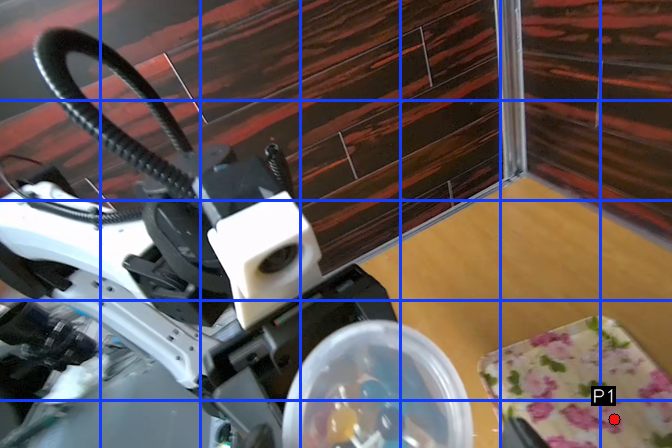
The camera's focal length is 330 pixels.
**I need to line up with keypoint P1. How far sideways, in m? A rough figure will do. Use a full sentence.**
The left/right gap between the gripper fingers and keypoint P1 measures 0.29 m to the right.

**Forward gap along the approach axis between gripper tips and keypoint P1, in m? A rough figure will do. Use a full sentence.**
Moving straight along its axis, the tool tip reaches the level of keypoint P1 after 0.22 m.

